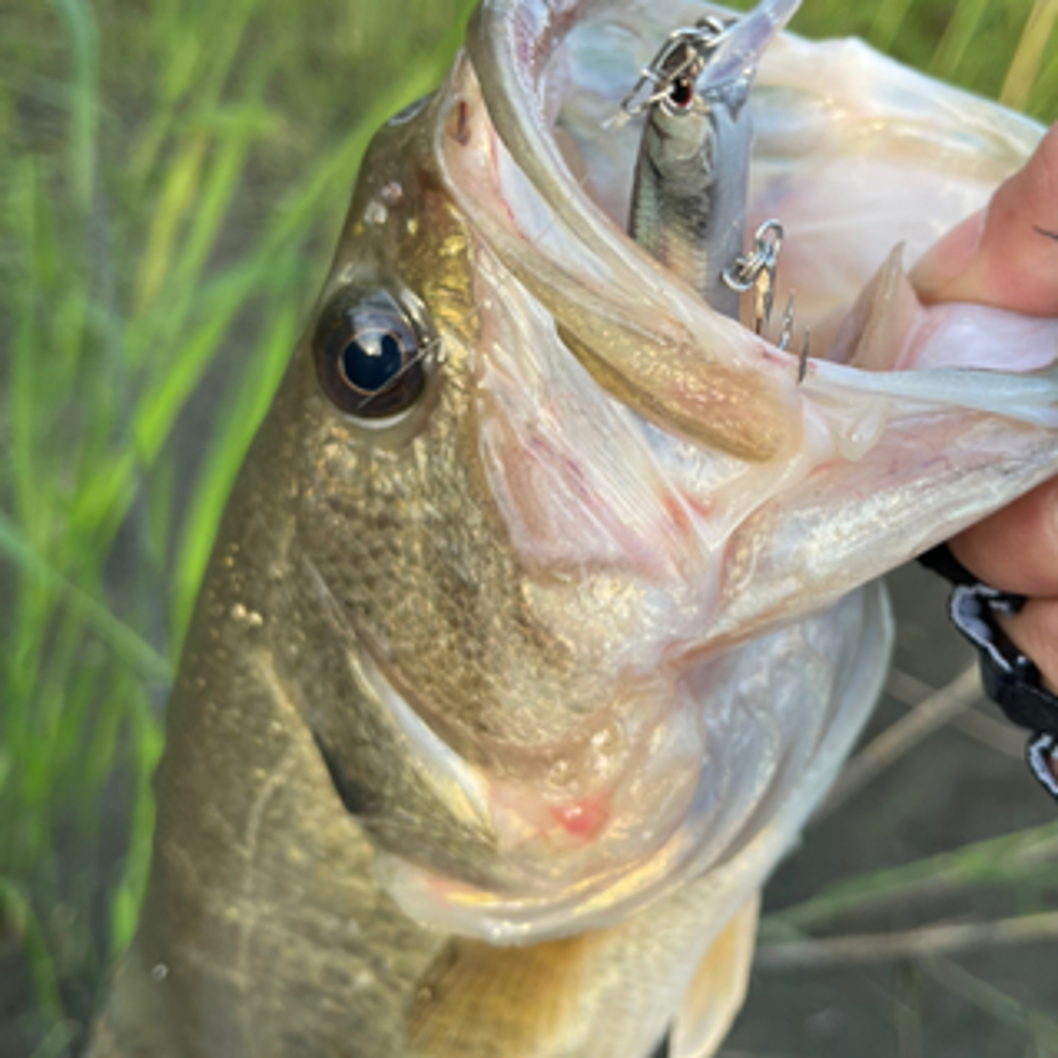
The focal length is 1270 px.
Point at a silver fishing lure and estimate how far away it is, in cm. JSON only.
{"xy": [704, 150], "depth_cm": 18.5}
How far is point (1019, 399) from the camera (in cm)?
19.8
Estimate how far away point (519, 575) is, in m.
0.214
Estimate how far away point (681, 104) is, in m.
0.184
